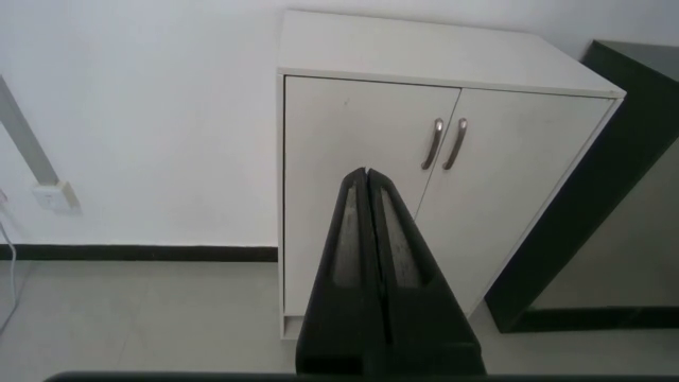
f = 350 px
Looking at this photo, what's the depth of the cabinet at pixel (361,138), in centimeters?
52.5 cm
please estimate depth for the spot at (76,155)
(Unit: centimeters)
83.8 cm
Relative to the camera, is the spot at (465,207) nearer than the spot at (97,104)? (Y/N)
Y
How distant is the spot at (97,104) from the cabinet at pixel (361,138), in centimeters?
61.7 cm
Looking at this photo, what's the depth of the spot at (649,334), in centimeters?
114.5 cm
I'd like the distance from the camera to the spot at (37,83). (Unit: centimeters)
72.1 cm
Taking the spot at (607,69) as the reference, how far behind it is the spot at (91,239) in depth, in centimeters?
31.0 cm
